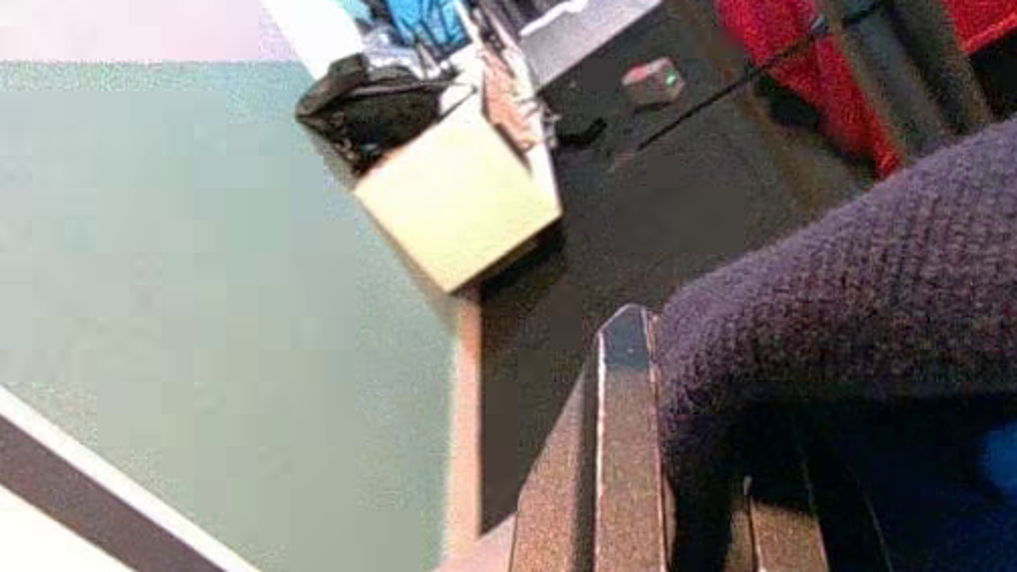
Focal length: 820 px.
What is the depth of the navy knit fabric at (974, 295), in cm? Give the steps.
Real size ≈ 1.8 cm
Edge pixels: (940, 153), (997, 391)
Size in pixels = √((997 - 940)² + (391 - 153)²) = 245 px
Distance from the camera = focal length · real size / size in pixels = 820 · 1.8 / 245 = 6.0 cm
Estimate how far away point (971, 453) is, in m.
0.077
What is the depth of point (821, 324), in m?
0.061
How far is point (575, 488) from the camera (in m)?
0.071
